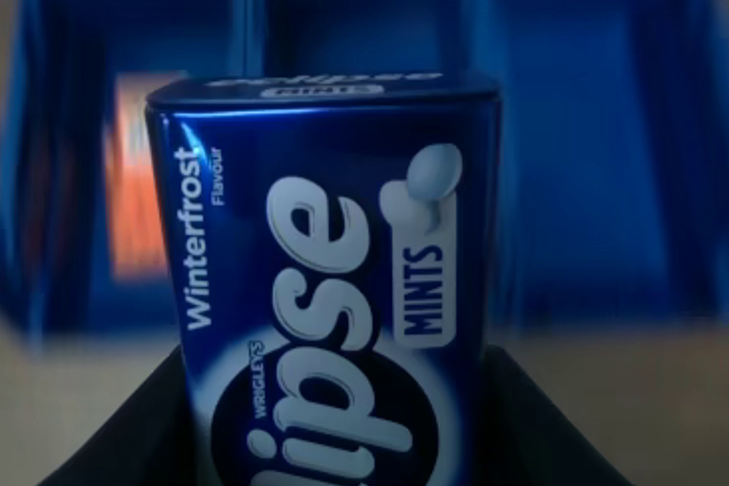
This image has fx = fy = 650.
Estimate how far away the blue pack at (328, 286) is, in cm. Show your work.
Actual size: about 3.4 cm
Edge pixels: (174, 288), (485, 284)
Apparent size = sqrt((485 - 174)^2 + (288 - 284)^2) = 311 px
Depth = focal length * actual size / apparent size = 650 * 3.4 / 311 = 7.1 cm
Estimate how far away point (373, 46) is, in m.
0.34
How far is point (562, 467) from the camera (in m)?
0.06
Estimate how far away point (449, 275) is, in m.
0.07
